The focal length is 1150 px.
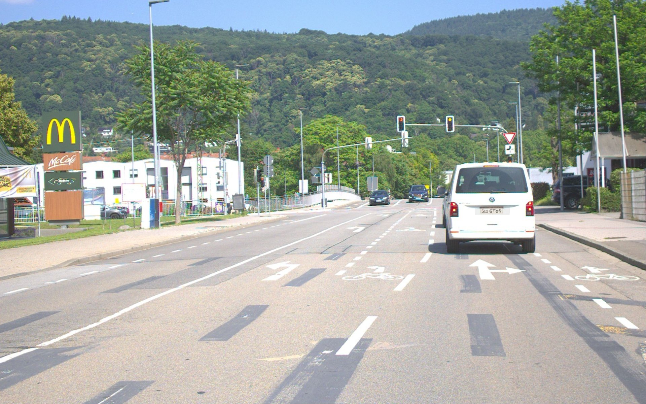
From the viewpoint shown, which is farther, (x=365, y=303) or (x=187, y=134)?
(x=187, y=134)

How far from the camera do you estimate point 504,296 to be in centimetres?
1514

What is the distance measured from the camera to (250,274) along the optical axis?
19.3 metres

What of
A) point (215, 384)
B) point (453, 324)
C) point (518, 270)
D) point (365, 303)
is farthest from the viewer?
point (518, 270)

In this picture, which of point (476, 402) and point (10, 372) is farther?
point (10, 372)

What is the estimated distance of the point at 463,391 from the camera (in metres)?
8.36

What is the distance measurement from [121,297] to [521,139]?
59401mm

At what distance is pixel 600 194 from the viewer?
50.5 metres

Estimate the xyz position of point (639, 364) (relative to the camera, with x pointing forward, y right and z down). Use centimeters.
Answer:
(970, 268, 139)

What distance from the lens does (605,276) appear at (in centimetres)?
1826

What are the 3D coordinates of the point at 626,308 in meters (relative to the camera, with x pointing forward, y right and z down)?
(13.77, 3.66, 1.32)

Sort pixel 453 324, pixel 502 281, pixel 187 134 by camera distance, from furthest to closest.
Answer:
pixel 187 134 → pixel 502 281 → pixel 453 324

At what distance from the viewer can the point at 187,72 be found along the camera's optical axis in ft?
175

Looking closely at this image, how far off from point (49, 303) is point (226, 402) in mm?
8467

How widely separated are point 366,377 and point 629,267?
11904mm

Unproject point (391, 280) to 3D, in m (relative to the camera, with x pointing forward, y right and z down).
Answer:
(17.62, 1.08, 1.26)

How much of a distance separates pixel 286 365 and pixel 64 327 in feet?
15.0

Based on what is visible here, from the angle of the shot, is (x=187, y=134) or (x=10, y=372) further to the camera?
(x=187, y=134)

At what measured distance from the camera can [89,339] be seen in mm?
11905

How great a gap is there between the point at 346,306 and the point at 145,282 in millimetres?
5899

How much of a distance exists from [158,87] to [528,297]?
40011 millimetres

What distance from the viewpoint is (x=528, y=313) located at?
13223 mm

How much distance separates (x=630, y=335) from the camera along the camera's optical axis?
11332mm
